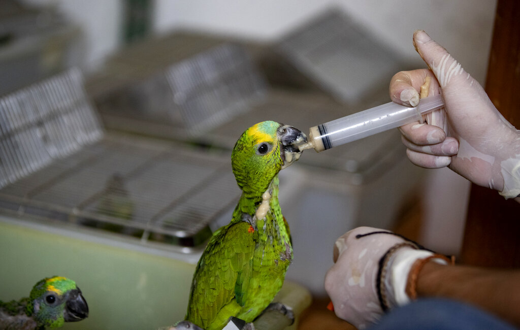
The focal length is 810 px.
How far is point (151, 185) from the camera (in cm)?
96.3
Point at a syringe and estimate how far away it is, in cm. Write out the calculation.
Location: (368, 124)
Edge pixels: (299, 146), (443, 101)
Size in pixels = √((443 − 299)² + (146 − 101)²) = 151 px
Real size ≈ 12.3 cm
Distance from the camera = focal length × real size / size in pixels = 810 × 12.3 / 151 = 66.0 cm
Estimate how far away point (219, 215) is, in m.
0.889
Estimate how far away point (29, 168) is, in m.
0.970
